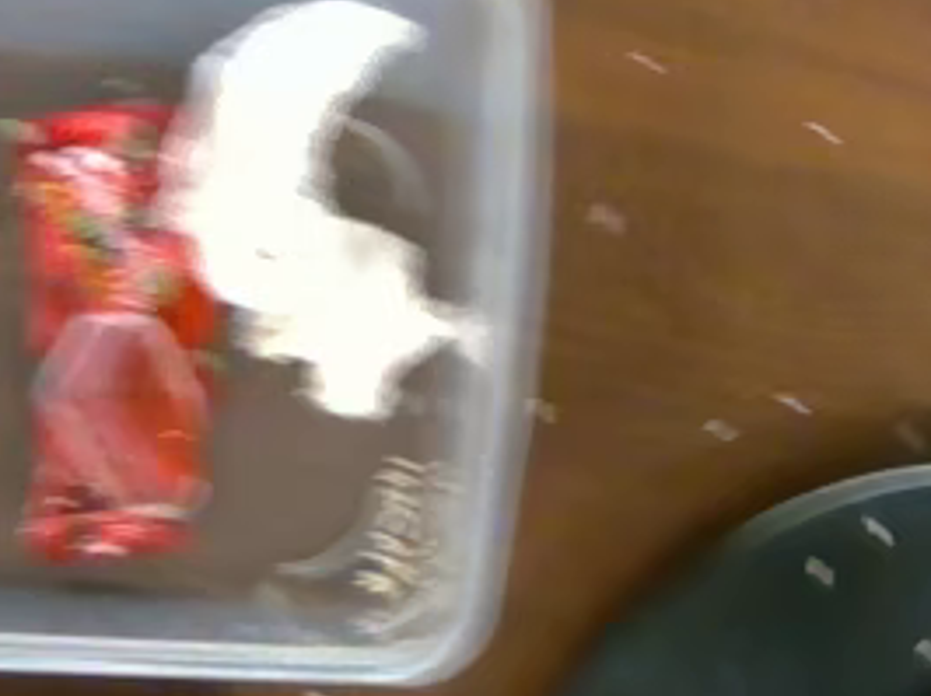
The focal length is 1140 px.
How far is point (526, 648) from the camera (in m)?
0.36
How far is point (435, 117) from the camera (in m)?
0.37
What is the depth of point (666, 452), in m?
0.38
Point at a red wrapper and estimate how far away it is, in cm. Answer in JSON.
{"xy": [120, 302], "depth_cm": 33.6}
